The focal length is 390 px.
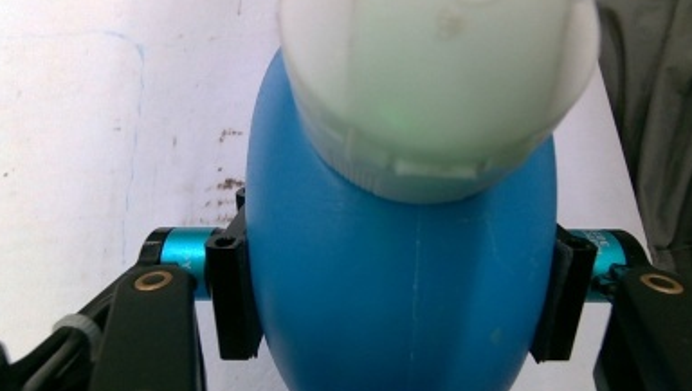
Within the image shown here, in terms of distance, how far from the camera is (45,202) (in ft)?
0.77

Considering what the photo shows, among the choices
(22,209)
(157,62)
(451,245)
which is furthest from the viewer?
(157,62)

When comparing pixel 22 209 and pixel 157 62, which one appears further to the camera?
pixel 157 62

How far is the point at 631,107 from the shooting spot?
0.29 m

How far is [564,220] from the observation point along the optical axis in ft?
0.74

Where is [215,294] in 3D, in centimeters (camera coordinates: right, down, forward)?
(-2.8, 2.1, 8.4)

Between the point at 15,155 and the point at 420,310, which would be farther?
the point at 15,155

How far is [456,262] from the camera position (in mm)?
70

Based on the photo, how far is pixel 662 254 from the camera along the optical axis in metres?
0.27

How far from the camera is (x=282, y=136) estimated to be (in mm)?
74

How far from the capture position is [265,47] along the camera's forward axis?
264 mm

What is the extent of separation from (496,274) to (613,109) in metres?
0.30

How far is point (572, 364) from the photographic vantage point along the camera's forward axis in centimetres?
20.2

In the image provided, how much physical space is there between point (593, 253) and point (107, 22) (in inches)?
12.64

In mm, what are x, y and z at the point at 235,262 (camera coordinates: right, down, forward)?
(-23, 14, 82)

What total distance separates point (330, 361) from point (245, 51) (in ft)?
0.78

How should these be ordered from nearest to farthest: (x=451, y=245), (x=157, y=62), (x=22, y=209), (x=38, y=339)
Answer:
(x=451, y=245), (x=38, y=339), (x=22, y=209), (x=157, y=62)

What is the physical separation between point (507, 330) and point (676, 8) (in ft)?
1.16

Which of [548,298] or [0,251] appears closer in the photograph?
[548,298]

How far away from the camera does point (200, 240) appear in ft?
0.29

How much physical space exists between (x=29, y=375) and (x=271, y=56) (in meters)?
0.23

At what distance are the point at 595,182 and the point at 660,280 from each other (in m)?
0.18

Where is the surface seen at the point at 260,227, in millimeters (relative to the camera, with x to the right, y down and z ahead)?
(-17, 6, 78)
